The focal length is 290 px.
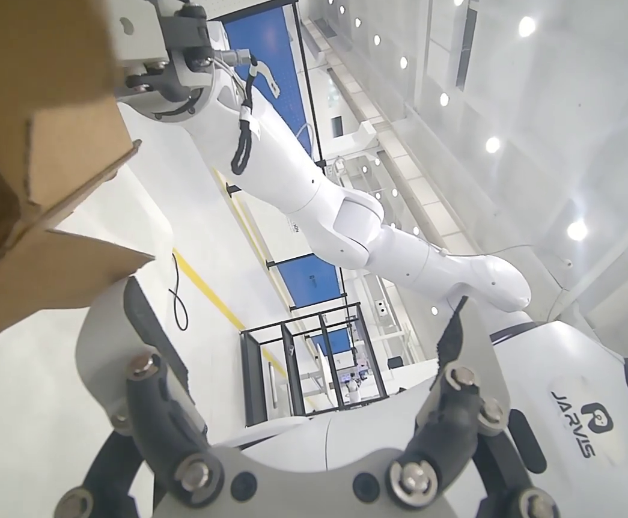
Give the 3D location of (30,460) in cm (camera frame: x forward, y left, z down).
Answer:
(19.2, 22.6, 15.8)

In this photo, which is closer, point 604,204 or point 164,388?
point 164,388

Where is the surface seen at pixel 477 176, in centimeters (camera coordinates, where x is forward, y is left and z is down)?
(454.3, -253.3, -128.0)

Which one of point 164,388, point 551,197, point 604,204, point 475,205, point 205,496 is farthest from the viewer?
point 475,205

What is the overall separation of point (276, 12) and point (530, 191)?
3.570m

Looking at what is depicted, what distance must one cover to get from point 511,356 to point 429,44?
5.635 metres

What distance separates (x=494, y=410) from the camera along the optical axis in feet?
0.240

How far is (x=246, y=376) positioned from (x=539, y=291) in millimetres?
4044

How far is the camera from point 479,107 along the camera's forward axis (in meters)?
4.125

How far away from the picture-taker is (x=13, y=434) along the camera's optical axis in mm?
187

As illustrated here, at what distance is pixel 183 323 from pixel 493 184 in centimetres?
456.5

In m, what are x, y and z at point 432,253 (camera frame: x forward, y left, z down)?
(0.506, -0.208, -0.009)

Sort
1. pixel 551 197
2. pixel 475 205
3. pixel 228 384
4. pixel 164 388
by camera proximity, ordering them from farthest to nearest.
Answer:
1. pixel 475 205
2. pixel 551 197
3. pixel 228 384
4. pixel 164 388

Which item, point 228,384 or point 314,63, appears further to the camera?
point 314,63

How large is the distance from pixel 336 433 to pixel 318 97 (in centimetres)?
660.5

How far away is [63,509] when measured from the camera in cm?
5.3

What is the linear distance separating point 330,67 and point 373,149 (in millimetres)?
1881

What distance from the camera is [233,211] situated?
3513mm

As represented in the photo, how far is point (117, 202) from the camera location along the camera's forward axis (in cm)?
41.8

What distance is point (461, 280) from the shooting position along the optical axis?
0.498 metres

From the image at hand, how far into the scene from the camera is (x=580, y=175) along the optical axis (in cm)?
311.3

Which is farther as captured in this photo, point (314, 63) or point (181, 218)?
point (314, 63)

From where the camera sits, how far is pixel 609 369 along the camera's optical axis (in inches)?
13.00
